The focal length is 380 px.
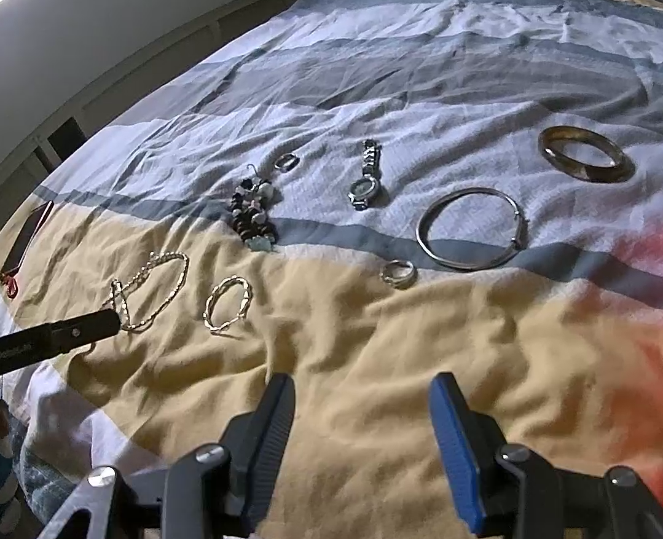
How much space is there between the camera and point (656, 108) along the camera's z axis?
0.256 meters

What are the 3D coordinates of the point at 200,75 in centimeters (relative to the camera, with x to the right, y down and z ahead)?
(-29.2, -42.0, 70.9)

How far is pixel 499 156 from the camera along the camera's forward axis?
25.9cm

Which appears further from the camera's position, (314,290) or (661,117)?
(661,117)

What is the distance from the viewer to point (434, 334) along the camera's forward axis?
181 mm

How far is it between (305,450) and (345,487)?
23 millimetres

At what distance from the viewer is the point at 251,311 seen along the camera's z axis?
22.7cm

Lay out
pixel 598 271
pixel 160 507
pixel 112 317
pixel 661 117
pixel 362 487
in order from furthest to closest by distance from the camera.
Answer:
pixel 661 117
pixel 112 317
pixel 598 271
pixel 362 487
pixel 160 507

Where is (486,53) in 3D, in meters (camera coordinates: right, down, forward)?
(0.196, -0.286, 0.406)

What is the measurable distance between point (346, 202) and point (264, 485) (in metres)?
0.226

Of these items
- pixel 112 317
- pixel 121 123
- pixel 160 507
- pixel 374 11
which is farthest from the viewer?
pixel 374 11

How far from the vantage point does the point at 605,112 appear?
267 mm

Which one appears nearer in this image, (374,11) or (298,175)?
(298,175)

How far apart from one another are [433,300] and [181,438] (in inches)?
6.15

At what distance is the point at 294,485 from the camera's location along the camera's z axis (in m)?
0.140

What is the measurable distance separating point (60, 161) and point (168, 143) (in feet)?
3.196

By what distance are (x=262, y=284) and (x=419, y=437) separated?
141mm

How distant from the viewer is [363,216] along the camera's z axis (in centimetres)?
26.3

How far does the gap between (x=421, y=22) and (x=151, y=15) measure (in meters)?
1.207

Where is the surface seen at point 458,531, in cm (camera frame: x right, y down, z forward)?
(4.6, 10.0, 11.2)

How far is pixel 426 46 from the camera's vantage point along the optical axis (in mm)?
467

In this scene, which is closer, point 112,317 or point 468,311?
point 468,311

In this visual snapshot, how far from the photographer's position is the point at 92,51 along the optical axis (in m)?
1.002
